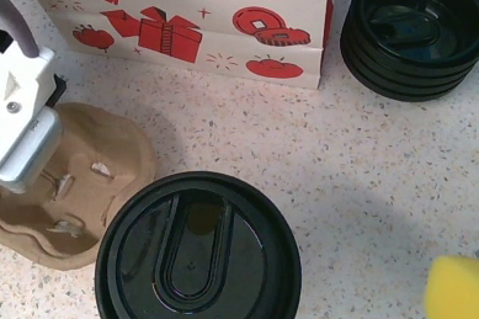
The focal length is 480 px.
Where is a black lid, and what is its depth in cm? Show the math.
Position in the image: (198, 276)
Edges: (95, 279), (301, 279)
Span in the image = 301 - 95 = 206 px
Physical span ≈ 8.6 cm
Depth = focal length · physical span / span in the image = 480 · 8.6 / 206 = 20.0 cm
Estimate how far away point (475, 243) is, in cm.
29.2
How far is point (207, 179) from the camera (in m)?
0.222
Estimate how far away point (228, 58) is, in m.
0.357
